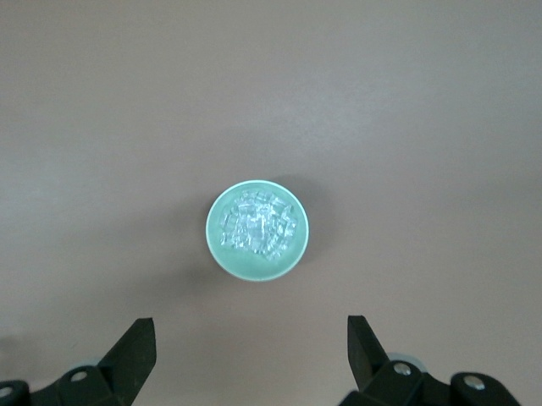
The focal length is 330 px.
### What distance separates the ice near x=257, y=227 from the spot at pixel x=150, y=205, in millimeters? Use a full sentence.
Taking depth into account, the ice near x=257, y=227 and the spot at pixel x=150, y=205 are 162 mm apart.

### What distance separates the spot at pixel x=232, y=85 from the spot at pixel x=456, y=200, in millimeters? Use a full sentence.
Taking depth into account, the spot at pixel x=232, y=85 and the spot at pixel x=456, y=200 are 359 mm apart.

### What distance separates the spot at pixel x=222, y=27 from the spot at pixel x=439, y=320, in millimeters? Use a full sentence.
Taking depth into account, the spot at pixel x=222, y=27 and the spot at pixel x=439, y=320 are 531 mm apart.

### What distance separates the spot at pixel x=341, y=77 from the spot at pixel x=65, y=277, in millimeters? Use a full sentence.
Taking depth into account, the spot at pixel x=341, y=77 and the spot at pixel x=65, y=277 are 503 mm apart.

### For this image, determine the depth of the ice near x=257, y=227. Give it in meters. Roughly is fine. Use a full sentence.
The camera is separated from the ice near x=257, y=227 by 0.45 m.

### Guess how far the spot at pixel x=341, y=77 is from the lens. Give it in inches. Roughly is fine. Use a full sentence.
Measured from the camera, the spot at pixel x=341, y=77 is 18 in away.

